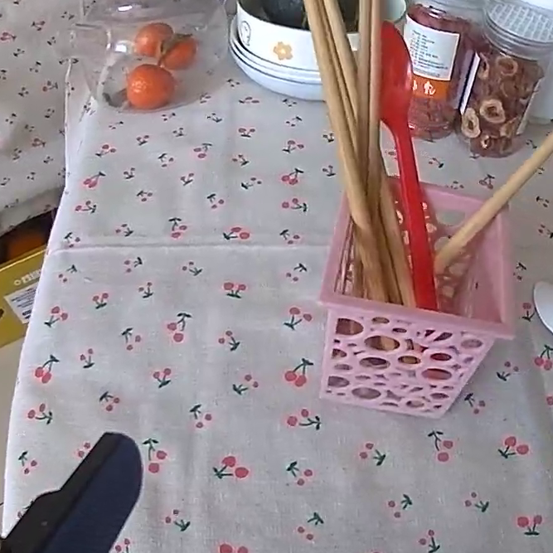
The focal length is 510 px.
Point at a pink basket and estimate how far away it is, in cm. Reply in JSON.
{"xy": [395, 358], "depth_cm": 22.1}
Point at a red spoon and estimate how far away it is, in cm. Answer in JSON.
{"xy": [395, 74], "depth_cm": 20.4}
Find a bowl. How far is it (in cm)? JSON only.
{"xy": [274, 44], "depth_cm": 36.5}
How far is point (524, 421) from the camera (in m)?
0.270
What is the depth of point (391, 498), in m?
0.241
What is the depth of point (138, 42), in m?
0.353
